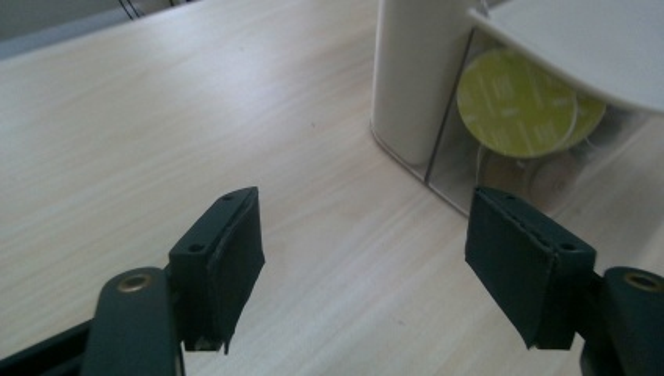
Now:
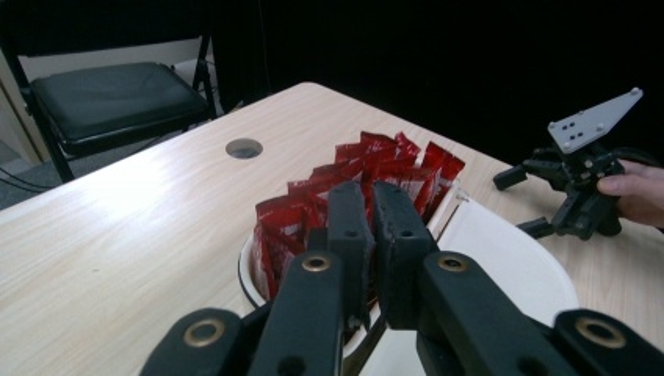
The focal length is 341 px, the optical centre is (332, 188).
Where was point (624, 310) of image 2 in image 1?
out of view
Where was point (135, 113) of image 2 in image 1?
out of view
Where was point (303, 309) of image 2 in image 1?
on the gripper
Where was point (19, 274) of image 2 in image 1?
[188, 45]
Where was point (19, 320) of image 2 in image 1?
[191, 70]
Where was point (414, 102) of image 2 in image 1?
out of view
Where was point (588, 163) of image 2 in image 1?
out of view
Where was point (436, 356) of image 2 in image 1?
on the gripper
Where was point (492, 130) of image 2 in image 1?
out of view
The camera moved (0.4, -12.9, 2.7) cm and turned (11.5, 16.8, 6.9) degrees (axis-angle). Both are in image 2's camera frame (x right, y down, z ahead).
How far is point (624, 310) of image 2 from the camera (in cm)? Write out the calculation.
Match in image 1: out of view, so can't triangulate
Depth by eye ≈ 34.2 cm
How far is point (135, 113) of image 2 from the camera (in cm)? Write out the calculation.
Match in image 1: out of view, so can't triangulate
Depth by eye ≈ 92.2 cm
